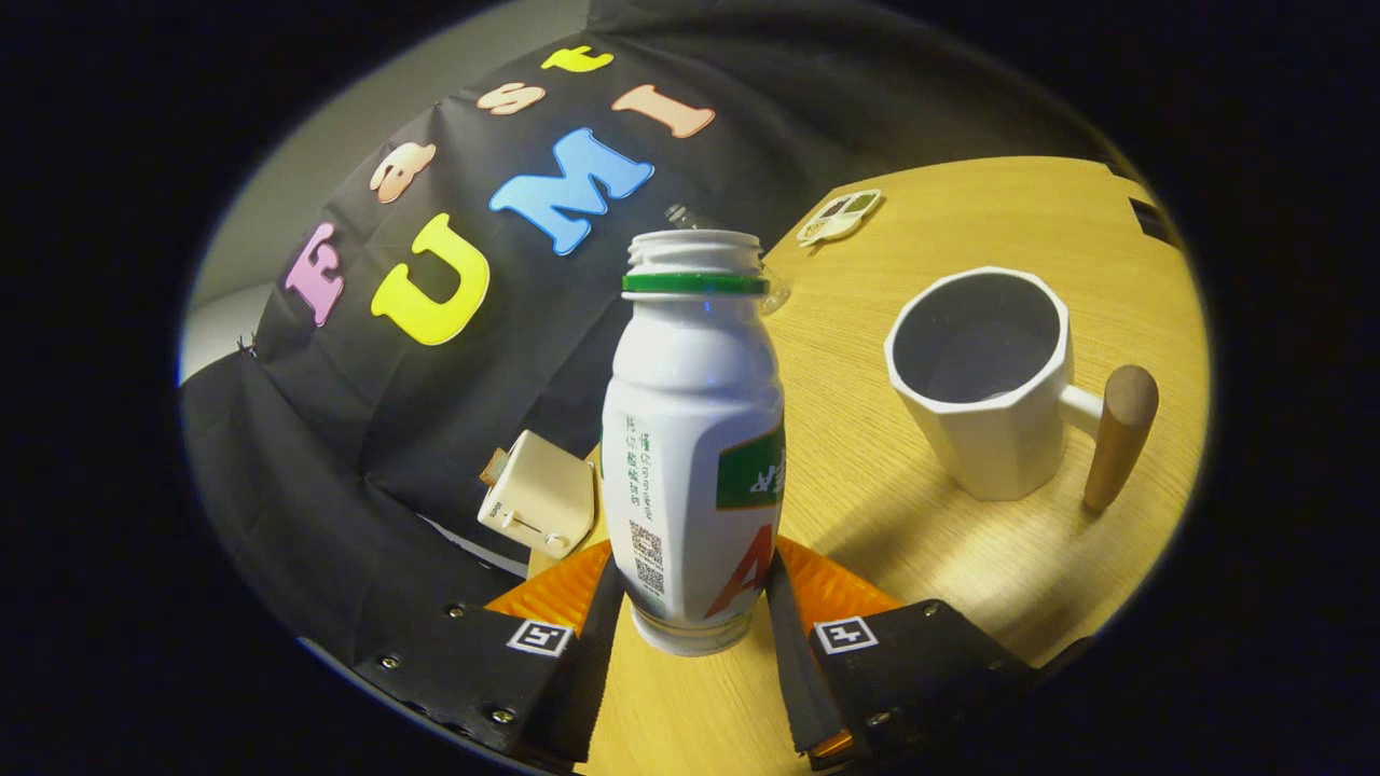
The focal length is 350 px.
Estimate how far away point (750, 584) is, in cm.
10.8
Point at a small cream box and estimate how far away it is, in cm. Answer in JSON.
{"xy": [537, 506], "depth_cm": 42.1}
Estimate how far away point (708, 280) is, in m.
0.08
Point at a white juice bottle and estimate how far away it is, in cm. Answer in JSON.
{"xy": [690, 453], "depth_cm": 8.3}
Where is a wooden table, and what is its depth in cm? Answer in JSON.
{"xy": [928, 539], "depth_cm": 16.6}
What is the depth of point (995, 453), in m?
0.11
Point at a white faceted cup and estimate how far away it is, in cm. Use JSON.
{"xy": [977, 378], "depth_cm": 16.6}
